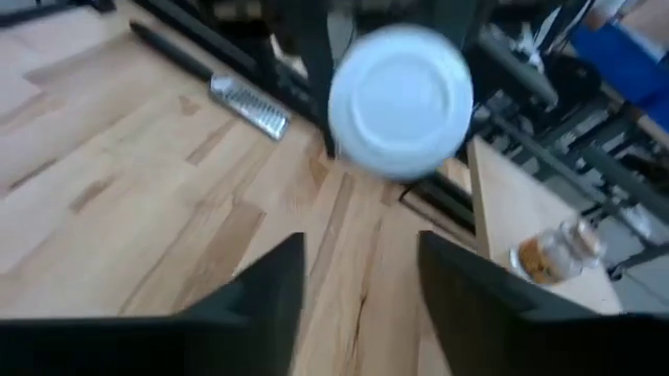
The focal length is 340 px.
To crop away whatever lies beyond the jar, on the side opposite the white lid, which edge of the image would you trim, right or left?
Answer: right
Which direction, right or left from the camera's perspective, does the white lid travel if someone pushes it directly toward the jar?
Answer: right
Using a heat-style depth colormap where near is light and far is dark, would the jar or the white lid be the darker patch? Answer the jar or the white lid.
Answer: the jar
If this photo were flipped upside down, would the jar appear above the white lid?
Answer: yes
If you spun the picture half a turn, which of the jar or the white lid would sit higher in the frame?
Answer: the jar
